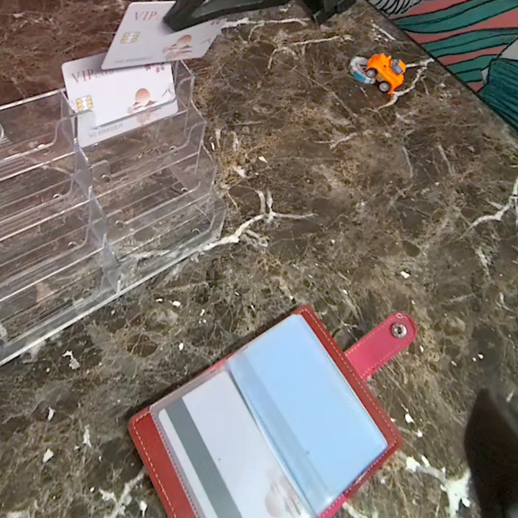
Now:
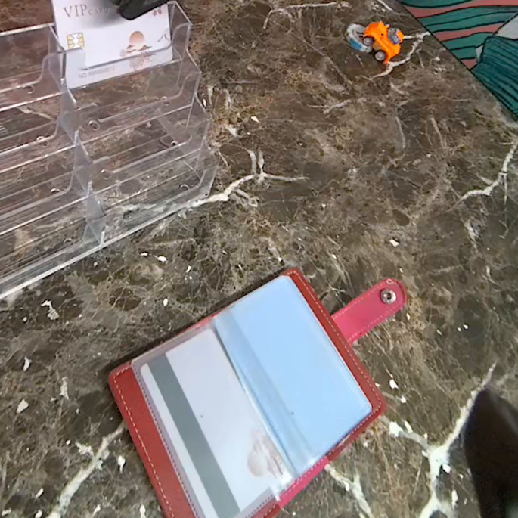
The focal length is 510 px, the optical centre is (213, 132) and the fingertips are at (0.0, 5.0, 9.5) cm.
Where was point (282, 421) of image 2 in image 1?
[298, 461]
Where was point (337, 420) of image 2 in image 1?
[353, 458]
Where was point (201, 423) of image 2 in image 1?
[219, 466]
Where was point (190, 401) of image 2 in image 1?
[207, 444]
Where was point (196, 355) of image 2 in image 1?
[211, 398]
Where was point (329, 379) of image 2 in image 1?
[343, 416]
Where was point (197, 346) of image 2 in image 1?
[213, 389]
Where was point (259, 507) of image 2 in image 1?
out of view
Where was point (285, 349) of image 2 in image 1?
[299, 388]
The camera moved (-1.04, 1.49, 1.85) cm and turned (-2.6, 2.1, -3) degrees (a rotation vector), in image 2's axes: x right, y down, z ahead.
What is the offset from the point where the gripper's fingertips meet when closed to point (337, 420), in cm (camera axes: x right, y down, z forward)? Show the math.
Same point in image 1: (353, 458)
Lens distortion: small
Corrected for the turn = (353, 458) rotated by (2.6, -2.1, 3) degrees = (314, 430)
Parallax in x = 314 - 337 = -23 px
Pixels from centre = 314 - 213 = 101 px
Depth = (focal length · move right - pixels from centre · move ahead) / parallax = (510 · (-1.04) - 101 · 1.85) / (-23) = (-530.4 - 186.85) / (-23) = -717.25 / (-23) = 31.2 cm
Right of the camera ≈ 7.6 cm
Down from the camera ≈ 16.6 cm
Offset = (right, down, depth) - fingertips = (7.6, 16.6, 31.2) - (0.0, 5.0, 9.5) = (7.6, 11.6, 21.7) cm
Is that point where the fingertips would close? no
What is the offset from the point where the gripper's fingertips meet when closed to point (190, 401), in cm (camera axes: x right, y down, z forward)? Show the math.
Same point in image 1: (207, 444)
Lens distortion: small, but non-square pixels can throw off triangulation
Depth by eye ≈ 29.6 cm
Right of the camera ≈ -1.4 cm
Down from the camera ≈ 14.7 cm
Offset = (right, down, depth) - fingertips = (-1.4, 14.7, 29.6) - (0.0, 5.0, 9.5) = (-1.4, 9.7, 20.1) cm
Is that point where the fingertips would close? no
